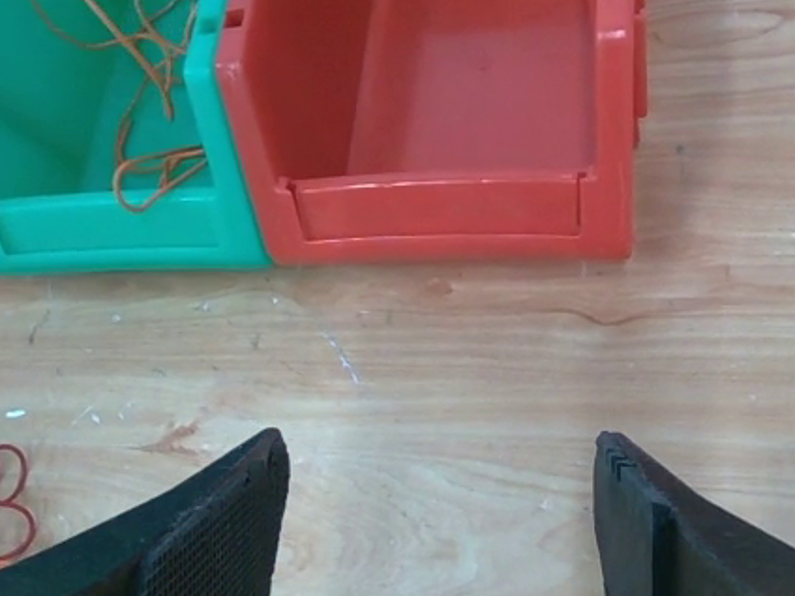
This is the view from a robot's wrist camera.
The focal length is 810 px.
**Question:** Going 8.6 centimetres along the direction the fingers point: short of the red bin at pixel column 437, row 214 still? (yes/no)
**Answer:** yes

